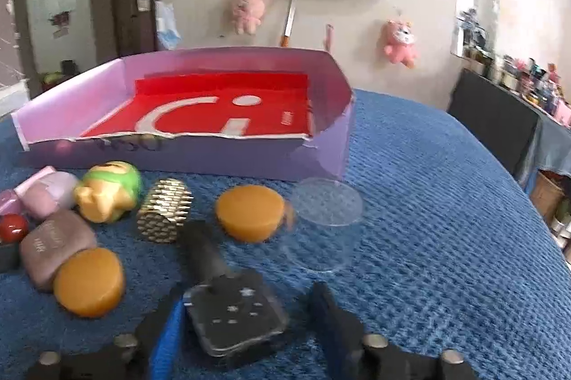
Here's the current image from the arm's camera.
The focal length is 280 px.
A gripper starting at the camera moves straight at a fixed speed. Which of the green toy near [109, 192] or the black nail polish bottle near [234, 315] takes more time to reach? The green toy.
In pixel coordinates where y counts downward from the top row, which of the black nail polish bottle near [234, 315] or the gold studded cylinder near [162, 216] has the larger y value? The black nail polish bottle.
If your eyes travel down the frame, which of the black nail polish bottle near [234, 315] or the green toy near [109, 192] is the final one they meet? The black nail polish bottle.
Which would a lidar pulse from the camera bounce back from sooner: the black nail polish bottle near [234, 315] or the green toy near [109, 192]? The black nail polish bottle.
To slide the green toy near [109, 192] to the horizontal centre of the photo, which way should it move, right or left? Right.
